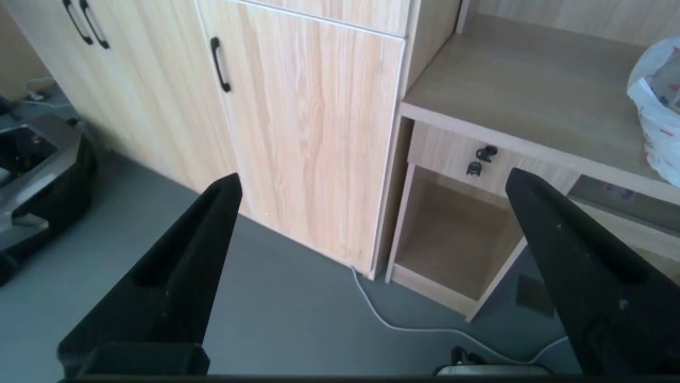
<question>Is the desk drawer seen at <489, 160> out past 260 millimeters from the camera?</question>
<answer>Yep</answer>
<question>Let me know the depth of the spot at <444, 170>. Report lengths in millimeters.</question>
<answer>648 millimeters</answer>
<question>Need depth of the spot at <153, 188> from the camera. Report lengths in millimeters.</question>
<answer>1248 millimeters</answer>
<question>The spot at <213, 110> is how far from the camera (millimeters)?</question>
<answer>814 millimeters</answer>
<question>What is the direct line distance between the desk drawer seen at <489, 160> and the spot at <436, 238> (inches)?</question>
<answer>19.0 inches</answer>
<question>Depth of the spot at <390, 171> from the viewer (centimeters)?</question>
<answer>70.5 centimeters</answer>
